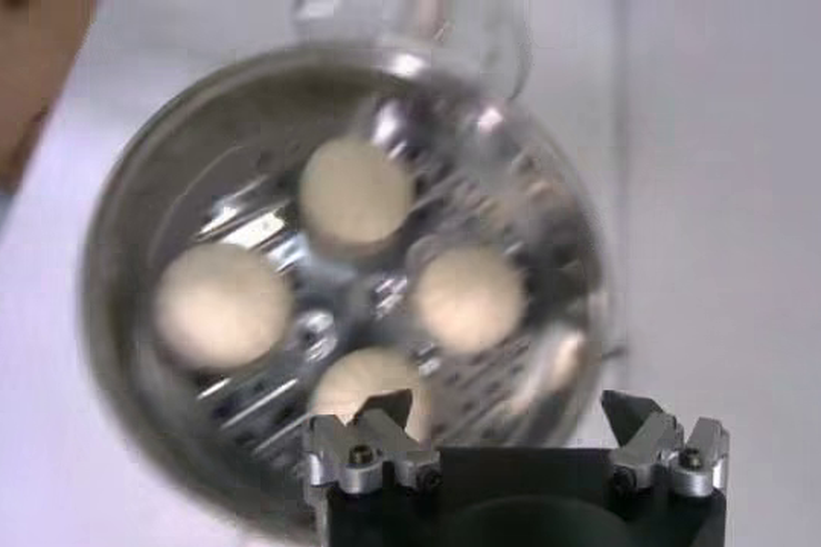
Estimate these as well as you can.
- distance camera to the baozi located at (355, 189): 33.7 centimeters
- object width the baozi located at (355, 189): 7.6 centimeters
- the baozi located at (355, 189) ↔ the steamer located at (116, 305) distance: 15.2 centimeters
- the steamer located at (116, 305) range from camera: 26.6 centimeters
